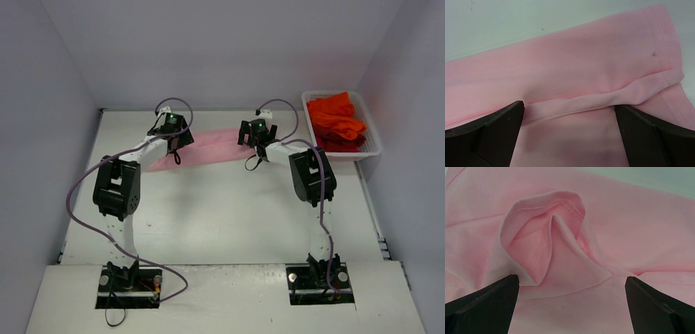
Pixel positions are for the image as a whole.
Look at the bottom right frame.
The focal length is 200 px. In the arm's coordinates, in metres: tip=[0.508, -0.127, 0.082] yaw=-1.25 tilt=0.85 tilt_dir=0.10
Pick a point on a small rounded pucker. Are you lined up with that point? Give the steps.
Small rounded pucker: pixel (545, 234)
Where the gripper would land if it went straight down: (563, 273)
Error right in the image ≈ -0.016 m
Error up in the image ≈ 0.036 m
Image right, in the arm's axes = (cos(yaw), sin(yaw)) = (cos(-1.25), sin(-1.25)) = (0.315, -0.949)
Image up, in the arm's axes = (-sin(yaw), cos(yaw)) = (0.949, 0.315)
Move = error right · image right + error up · image up = -0.016 · (0.315, -0.949) + 0.036 · (0.949, 0.315) = (0.029, 0.027) m
Target = tip + move = (0.508, -0.127) + (0.029, 0.027) = (0.537, -0.100) m
Distance to move = √(0.029² + 0.027²) = 0.040 m
Lined up (within 0.02 m)? 0.040 ≥ 0.02, so no
